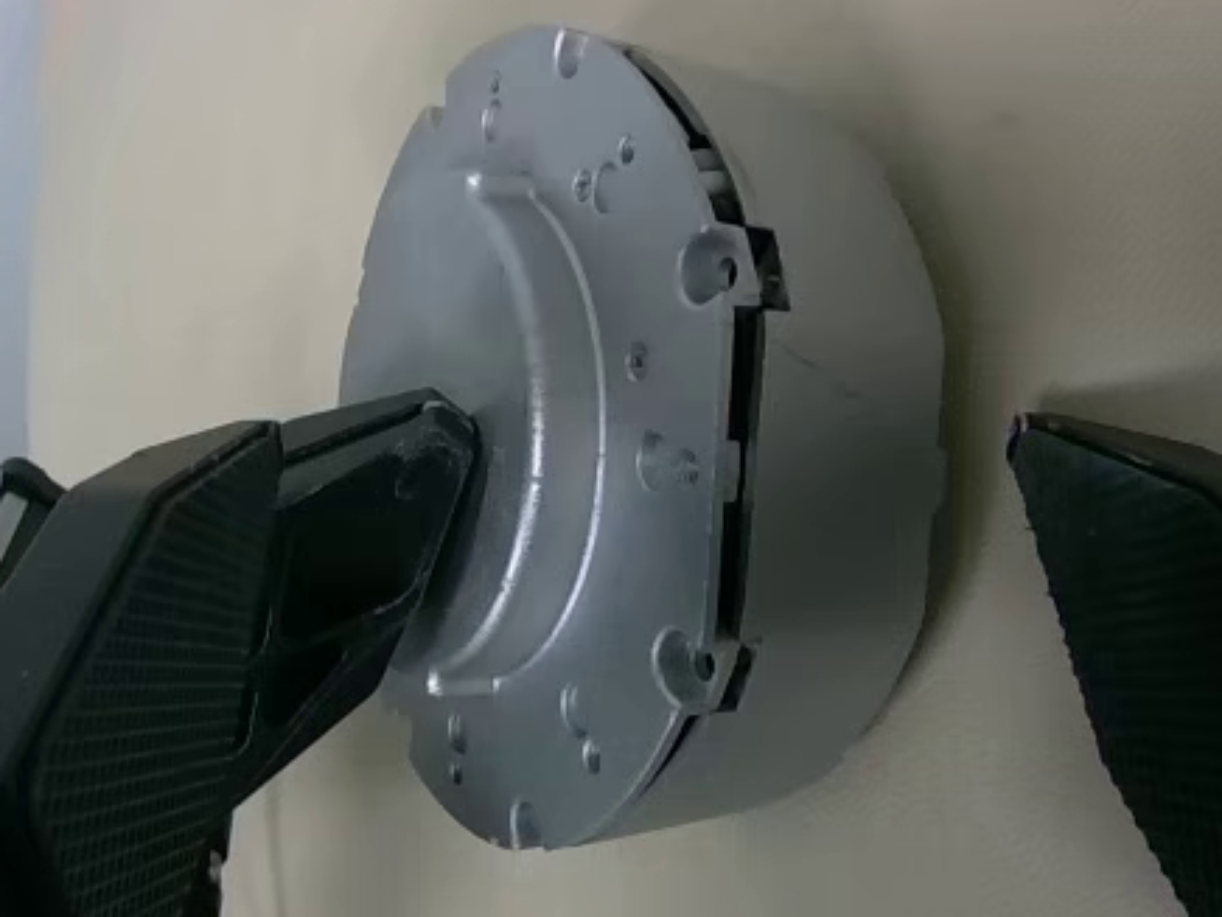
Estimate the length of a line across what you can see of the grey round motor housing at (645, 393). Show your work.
Actual size ≈ 7.4 cm
Opposite edges: (596, 36), (704, 817)
Apparent size = √((704 − 596)² + (817 − 36)²) = 788 px
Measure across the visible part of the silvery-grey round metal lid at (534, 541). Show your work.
Actual size ≈ 8.1 cm
Opposite edges: (512, 845), (573, 31)
Apparent size = √((573 − 512)² + (845 − 31)²) = 816 px
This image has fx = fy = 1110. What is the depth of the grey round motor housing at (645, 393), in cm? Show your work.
Distance from the camera = focal length × actual size / apparent size = 1110 × 7.4 / 788 = 10.4 cm
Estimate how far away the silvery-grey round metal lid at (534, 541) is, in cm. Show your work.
Distance from the camera = focal length × actual size / apparent size = 1110 × 8.1 / 816 = 11.0 cm
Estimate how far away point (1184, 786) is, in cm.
7.6
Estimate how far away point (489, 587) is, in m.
0.114
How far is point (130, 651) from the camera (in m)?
0.066
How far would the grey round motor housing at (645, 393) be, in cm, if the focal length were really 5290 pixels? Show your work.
Distance from the camera = focal length × actual size / apparent size = 5290 × 7.4 / 788 = 49.7 cm
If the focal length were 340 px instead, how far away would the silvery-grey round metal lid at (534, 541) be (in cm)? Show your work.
Distance from the camera = focal length × actual size / apparent size = 340 × 8.1 / 816 = 3.4 cm
